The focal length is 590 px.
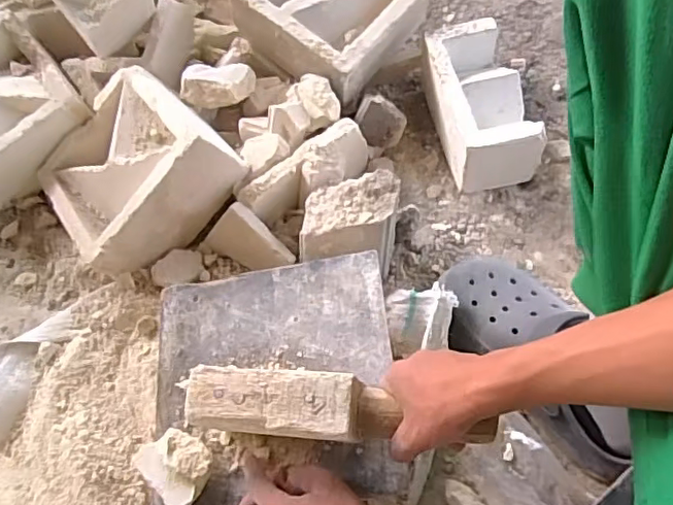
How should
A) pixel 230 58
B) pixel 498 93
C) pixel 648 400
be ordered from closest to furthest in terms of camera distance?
pixel 648 400 → pixel 498 93 → pixel 230 58

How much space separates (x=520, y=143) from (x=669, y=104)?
0.36 m

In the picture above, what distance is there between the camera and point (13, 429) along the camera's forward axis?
647 millimetres

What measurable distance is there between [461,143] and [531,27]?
11.93 inches

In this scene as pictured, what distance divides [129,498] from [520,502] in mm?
379

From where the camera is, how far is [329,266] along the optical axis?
64.6 cm

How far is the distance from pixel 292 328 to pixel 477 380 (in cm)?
25.4

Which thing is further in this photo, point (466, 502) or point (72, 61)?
point (72, 61)

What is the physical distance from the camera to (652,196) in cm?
36.7

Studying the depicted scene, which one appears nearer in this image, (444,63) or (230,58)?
(444,63)

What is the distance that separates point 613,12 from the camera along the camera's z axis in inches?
13.85

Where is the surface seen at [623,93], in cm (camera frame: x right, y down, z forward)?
(17.6, -9.8, 36.3)

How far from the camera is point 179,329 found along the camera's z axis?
636 millimetres

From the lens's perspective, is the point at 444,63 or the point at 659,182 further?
the point at 444,63

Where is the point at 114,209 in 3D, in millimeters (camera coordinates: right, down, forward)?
(-272, -53, 731)

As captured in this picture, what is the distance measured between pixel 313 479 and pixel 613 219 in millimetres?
309

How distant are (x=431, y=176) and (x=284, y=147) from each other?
20.6cm

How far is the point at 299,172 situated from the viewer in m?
0.71

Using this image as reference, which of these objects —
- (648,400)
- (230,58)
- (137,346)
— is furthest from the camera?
(230,58)

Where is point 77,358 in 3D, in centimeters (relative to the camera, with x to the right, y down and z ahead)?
(-28.4, 11.6, 65.3)

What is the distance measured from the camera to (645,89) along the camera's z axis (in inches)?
13.82

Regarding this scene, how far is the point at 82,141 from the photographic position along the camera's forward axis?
0.76 m

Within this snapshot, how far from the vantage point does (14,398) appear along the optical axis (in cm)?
65.1
